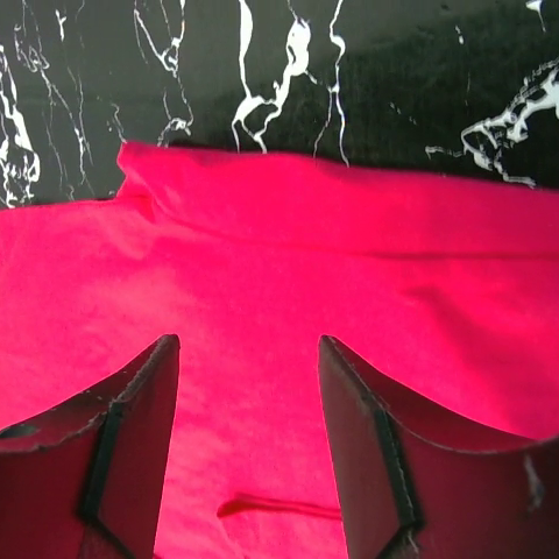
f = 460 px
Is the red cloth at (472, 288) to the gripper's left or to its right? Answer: right
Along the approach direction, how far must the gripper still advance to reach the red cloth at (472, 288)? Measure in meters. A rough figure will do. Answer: about 0.03 meters
